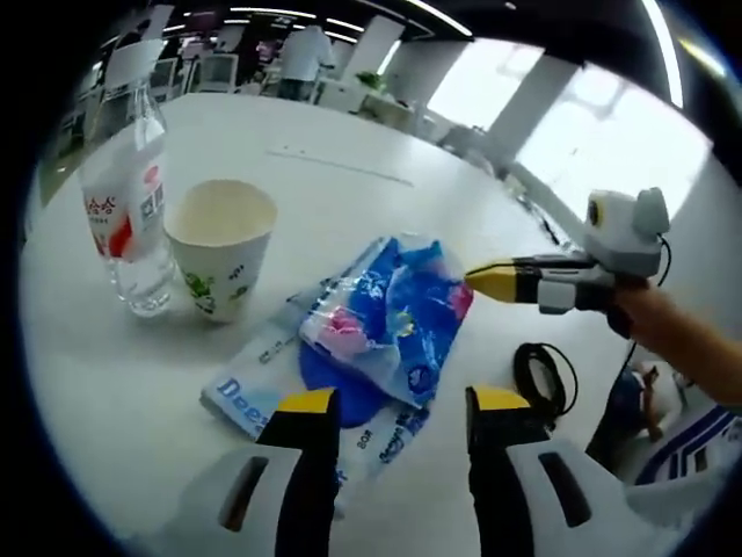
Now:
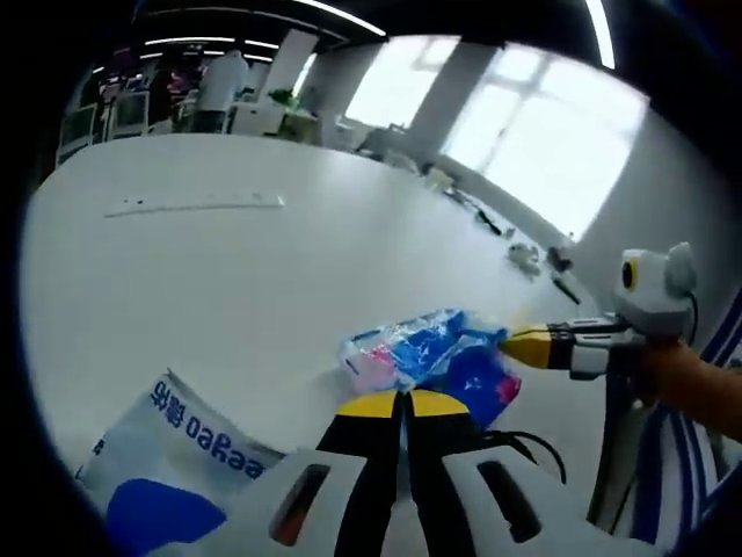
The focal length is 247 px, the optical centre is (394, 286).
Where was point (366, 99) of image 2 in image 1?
[450, 95]
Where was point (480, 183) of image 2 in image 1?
[549, 197]
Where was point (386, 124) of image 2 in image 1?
[468, 124]
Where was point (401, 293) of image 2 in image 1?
[491, 258]
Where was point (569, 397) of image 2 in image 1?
[587, 365]
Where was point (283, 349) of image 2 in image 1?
hidden
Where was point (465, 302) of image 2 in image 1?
hidden
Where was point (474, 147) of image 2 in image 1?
[548, 161]
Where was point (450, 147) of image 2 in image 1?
[525, 157]
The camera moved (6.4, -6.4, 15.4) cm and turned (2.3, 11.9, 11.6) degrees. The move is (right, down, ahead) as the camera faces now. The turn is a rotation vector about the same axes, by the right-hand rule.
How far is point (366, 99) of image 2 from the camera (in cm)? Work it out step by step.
In image 1: (450, 95)
Lens distortion: too large to triangulate
Depth ≈ 304.1 cm
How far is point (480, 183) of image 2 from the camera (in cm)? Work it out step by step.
In image 1: (549, 197)
Lens distortion: too large to triangulate
Depth ≈ 213.6 cm
